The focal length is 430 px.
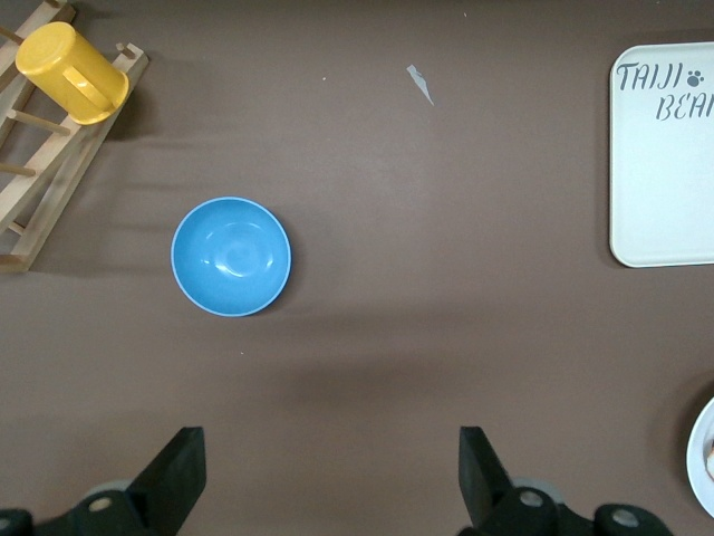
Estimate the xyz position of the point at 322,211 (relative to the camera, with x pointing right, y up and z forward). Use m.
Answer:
(-0.046, 0.075, 0.531)

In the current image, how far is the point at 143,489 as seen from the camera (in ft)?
0.374

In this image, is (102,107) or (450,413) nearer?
(102,107)

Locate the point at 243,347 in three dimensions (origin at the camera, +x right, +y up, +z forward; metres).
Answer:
(-0.147, -0.094, 0.544)

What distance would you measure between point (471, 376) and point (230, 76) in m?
0.474

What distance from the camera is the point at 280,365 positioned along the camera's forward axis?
546 millimetres

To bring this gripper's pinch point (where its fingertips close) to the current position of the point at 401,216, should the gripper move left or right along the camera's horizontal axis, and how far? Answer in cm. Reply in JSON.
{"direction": "right", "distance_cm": 6.0}

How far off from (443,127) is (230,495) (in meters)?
0.540

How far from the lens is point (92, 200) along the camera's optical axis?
1.724ft

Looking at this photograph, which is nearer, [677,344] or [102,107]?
[102,107]

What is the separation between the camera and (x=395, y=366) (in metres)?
0.548

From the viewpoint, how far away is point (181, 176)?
525mm

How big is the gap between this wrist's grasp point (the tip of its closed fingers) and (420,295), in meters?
0.387

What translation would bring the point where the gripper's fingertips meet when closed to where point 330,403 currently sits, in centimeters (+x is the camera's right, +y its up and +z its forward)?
(-2.8, -10.5, 38.7)

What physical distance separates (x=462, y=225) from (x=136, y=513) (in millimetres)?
482

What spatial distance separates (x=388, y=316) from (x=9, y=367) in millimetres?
484

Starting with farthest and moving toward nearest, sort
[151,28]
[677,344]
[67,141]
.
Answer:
[677,344]
[151,28]
[67,141]

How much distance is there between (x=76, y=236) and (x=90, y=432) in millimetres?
252

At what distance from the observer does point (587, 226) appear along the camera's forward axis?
536 millimetres

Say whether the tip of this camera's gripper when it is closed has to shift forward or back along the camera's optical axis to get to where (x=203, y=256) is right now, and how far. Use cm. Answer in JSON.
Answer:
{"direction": "forward", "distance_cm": 34.4}

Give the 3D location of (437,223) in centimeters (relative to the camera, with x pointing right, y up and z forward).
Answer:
(9.5, 6.0, 53.4)

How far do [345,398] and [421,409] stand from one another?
98 millimetres

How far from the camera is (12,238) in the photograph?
52.3cm

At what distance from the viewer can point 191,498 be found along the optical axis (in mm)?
140

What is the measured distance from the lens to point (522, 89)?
1.713ft

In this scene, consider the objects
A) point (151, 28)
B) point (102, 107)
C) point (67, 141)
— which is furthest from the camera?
point (151, 28)
